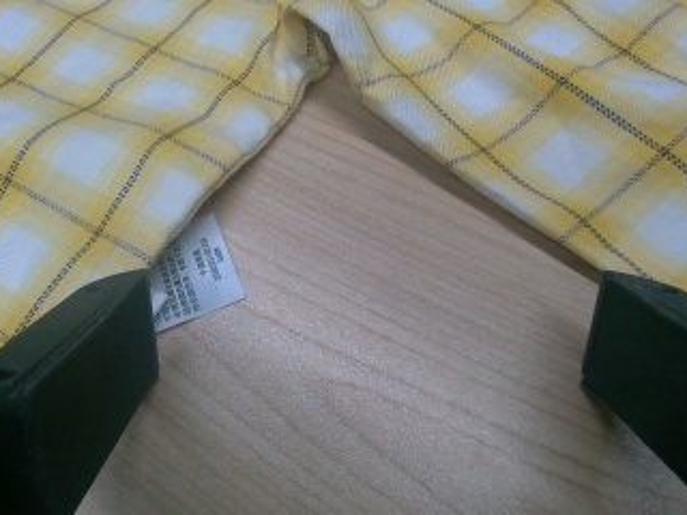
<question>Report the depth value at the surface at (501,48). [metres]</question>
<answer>It's 0.129 m away.</answer>
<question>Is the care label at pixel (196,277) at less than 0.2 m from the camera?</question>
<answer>Yes</answer>
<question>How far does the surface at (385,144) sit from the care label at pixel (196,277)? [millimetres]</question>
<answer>About 60 mm, straight-line.</answer>
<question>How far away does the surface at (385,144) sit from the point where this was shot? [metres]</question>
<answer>That's 0.125 m.</answer>
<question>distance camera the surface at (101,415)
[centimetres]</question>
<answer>That's 6.7 cm.</answer>
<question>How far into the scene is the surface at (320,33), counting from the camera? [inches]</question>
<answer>It's roughly 5.3 in from the lens.</answer>
